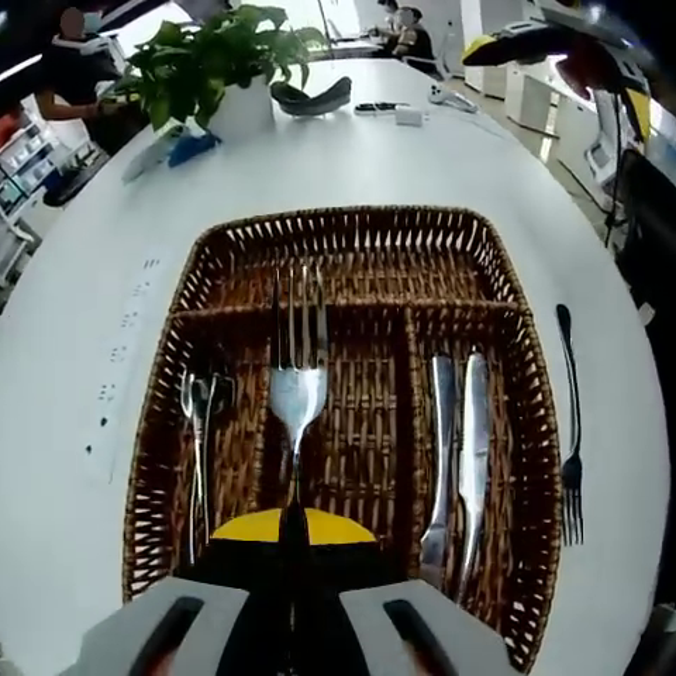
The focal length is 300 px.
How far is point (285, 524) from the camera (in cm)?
8.9
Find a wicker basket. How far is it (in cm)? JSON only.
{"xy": [421, 280], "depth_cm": 22.3}
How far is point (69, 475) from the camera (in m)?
0.23
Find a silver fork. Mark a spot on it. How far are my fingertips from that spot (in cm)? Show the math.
Where the fingertips would meet: pixel (289, 479), depth ~ 12.4 cm
Silver fork: pixel (299, 373), depth ~ 13.5 cm
Ahead = object depth - fingertip depth = 13.5 - 12.4 = 1.1 cm
Right of the fingertips ~ 0.4 cm
Down from the fingertips ~ -4.6 cm
Total distance = sqrt(ahead**2 + right**2 + down**2) = sqrt(1.1**2 + 0.4**2 + (-4.6)**2) = 4.7 cm
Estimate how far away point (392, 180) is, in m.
0.30
